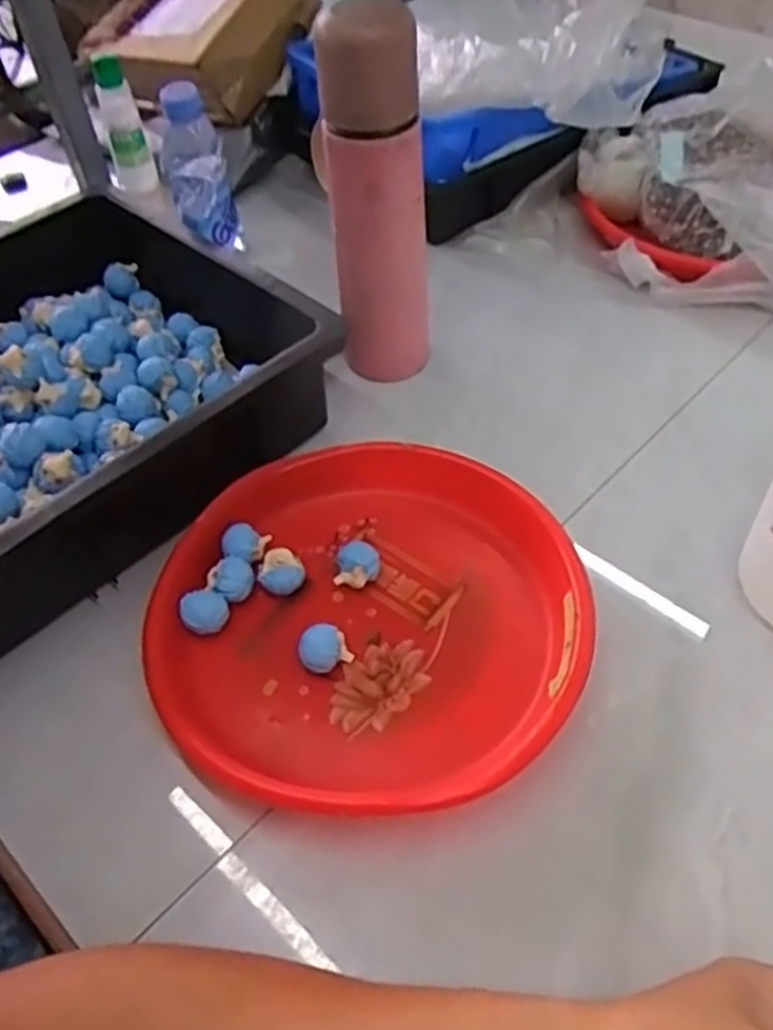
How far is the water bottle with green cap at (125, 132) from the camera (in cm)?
80.8
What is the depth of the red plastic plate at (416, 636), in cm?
49.1
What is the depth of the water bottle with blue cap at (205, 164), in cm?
69.6
